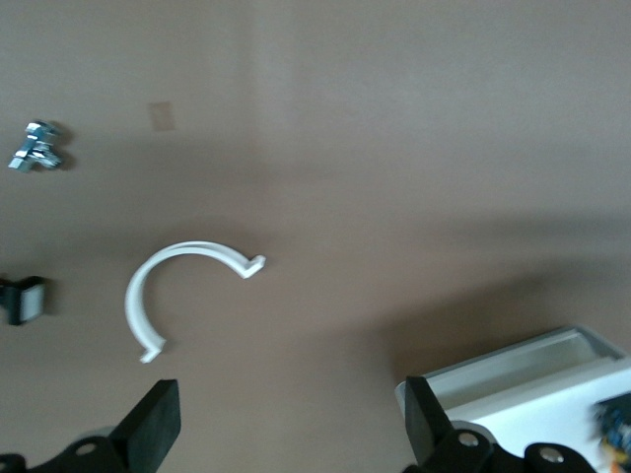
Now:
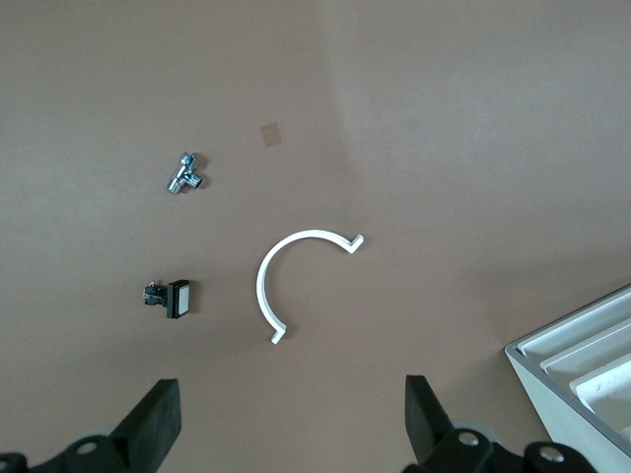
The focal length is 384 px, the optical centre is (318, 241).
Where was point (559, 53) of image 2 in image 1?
[530, 83]
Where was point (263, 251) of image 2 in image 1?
[140, 258]
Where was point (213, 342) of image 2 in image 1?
[72, 349]
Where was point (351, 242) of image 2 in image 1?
[248, 264]
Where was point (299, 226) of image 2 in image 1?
[187, 233]
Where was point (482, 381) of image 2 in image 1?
[369, 413]
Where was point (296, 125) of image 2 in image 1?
[196, 109]
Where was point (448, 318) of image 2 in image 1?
[345, 352]
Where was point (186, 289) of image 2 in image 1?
[37, 290]
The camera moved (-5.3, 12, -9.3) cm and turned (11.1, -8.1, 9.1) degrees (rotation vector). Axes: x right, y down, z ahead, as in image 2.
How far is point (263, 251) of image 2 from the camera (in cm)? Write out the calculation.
Match in image 1: (140, 258)
Lens distortion: small
Without the rotation = (140, 258) rotated by (-11.1, 8.1, -9.1) degrees = (208, 355)
Disparity in y = 355 - 251 = 104 px
Pixels from centre = 355 - 241 = 114 px
Depth = (focal length * move down - pixels from centre * move ahead) / disparity = (384 * 12 - 114 * (-9.3)) / 104 = (4608 - (-1060.2)) / 104 = 5668.2 / 104 = 54.5 cm
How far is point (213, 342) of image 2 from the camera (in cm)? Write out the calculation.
Match in image 1: (72, 349)
Lens distortion: small
Without the rotation = (72, 349) rotated by (-11.1, 8.1, -9.1) degrees = (151, 458)
Disparity in y = 458 - 342 = 116 px
Pixels from centre = 458 - 241 = 217 px
Depth = (focal length * move down - pixels from centre * move ahead) / disparity = (384 * 12 - 217 * (-9.3)) / 116 = (4608 - (-2018.1)) / 116 = 6626.1 / 116 = 57.1 cm
